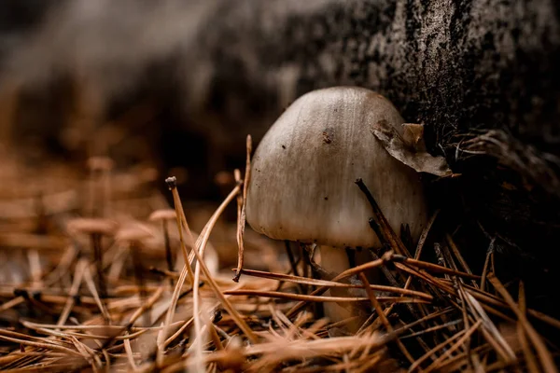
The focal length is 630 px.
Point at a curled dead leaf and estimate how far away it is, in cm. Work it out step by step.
Pixel: (410, 148)
Endpoints: (374, 123), (450, 175)
Span in the image = √((450 - 374)² + (175 - 123)²) = 92 px
True span ≈ 2.7 cm
Distance = focal length · true span / span in the image = 630 · 2.7 / 92 = 18.5 cm
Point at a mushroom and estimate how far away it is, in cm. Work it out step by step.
Pixel: (330, 172)
Endpoints: (327, 312), (360, 89)
Span in the image = √((360 - 327)² + (312 - 89)²) = 225 px
True span ≈ 6.5 cm
Distance = focal length · true span / span in the image = 630 · 6.5 / 225 = 18.2 cm
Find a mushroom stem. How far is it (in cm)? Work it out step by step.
Pixel: (336, 267)
Endpoints: (331, 246), (336, 320)
Span in the image = √((336 - 331)² + (320 - 246)²) = 74 px
True span ≈ 2.3 cm
Distance = focal length · true span / span in the image = 630 · 2.3 / 74 = 19.6 cm
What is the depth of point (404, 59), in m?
0.202
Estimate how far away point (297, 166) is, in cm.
18.1
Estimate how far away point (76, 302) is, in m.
0.227
